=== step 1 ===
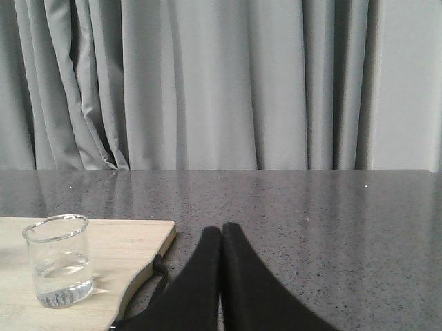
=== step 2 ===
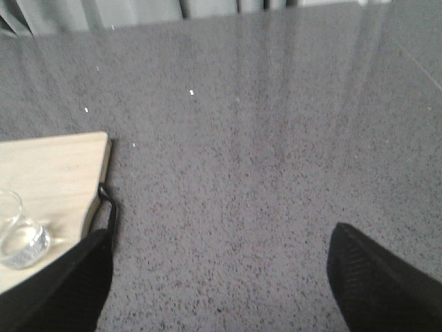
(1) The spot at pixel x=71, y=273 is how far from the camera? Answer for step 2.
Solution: Roughly 3.4 inches.
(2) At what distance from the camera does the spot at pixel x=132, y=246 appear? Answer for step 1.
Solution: Looks like 14.6 inches.
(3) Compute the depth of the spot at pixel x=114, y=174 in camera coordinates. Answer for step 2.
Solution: Its depth is about 15.9 inches.
